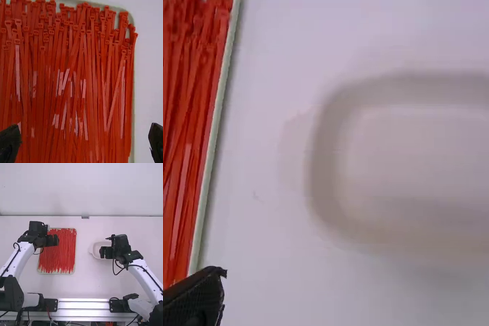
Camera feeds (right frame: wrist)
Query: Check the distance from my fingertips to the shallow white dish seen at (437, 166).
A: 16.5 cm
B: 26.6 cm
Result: A: 16.5 cm
